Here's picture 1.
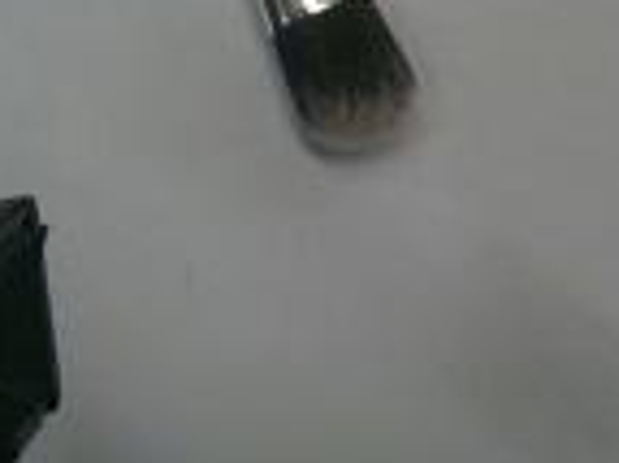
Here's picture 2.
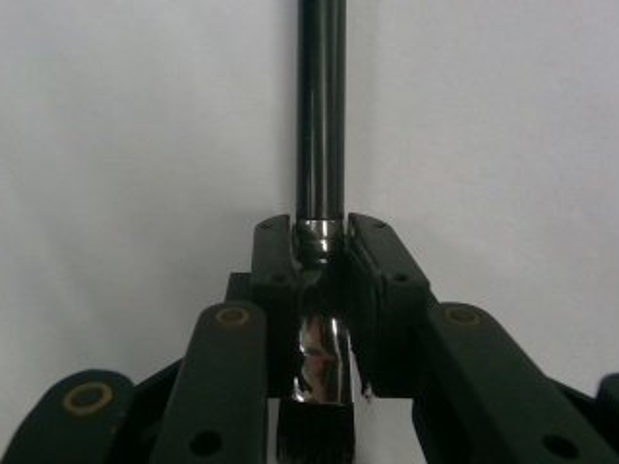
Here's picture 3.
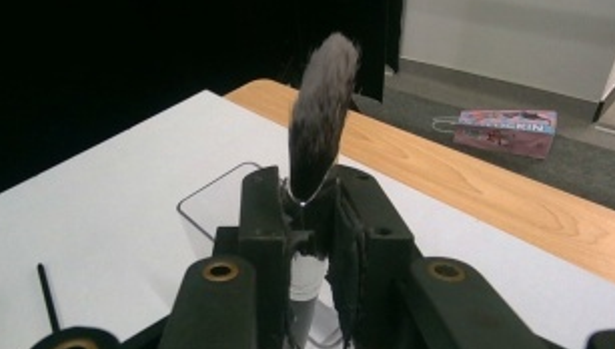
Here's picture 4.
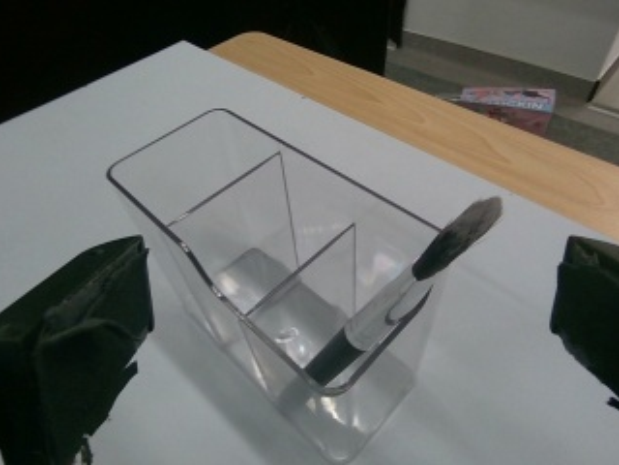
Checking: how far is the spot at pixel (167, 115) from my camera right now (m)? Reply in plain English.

The camera depth at the spot at pixel (167, 115) is 0.382 m.

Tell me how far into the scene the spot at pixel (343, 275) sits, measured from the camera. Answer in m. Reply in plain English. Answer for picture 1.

The distance between the camera and the spot at pixel (343, 275) comes out to 0.160 m.

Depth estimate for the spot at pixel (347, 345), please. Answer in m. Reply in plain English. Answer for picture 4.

As far as I can tell, the spot at pixel (347, 345) is 0.143 m from the camera.

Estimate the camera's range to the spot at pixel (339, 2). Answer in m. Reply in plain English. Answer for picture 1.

Looking through the camera, the spot at pixel (339, 2) is about 0.166 m away.

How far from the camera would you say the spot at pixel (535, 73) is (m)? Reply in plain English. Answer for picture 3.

The spot at pixel (535, 73) lies at roughly 1.592 m from the camera.

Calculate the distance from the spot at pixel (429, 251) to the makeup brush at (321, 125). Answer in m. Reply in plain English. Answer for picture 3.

In the real scene, the spot at pixel (429, 251) and the makeup brush at (321, 125) are separated by 0.287 m, point to point.

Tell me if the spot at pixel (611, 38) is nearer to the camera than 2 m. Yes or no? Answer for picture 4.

Yes

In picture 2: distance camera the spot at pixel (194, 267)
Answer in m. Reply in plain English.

The camera is separated from the spot at pixel (194, 267) by 0.113 m.

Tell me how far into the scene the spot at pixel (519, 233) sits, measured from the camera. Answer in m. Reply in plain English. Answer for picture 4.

The camera sees the spot at pixel (519, 233) at a depth of 0.258 m.

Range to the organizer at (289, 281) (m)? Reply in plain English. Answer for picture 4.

The z-distance from the camera to the organizer at (289, 281) is 0.151 m.

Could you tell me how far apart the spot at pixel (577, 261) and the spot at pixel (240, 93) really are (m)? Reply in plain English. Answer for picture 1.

Measured point to point, the spot at pixel (577, 261) and the spot at pixel (240, 93) are 0.066 m apart.

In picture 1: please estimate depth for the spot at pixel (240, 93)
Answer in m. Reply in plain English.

The camera depth at the spot at pixel (240, 93) is 0.169 m.

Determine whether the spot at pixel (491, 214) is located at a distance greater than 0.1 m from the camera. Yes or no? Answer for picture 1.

Yes

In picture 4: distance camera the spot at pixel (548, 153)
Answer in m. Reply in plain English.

The spot at pixel (548, 153) is at a depth of 0.335 m.

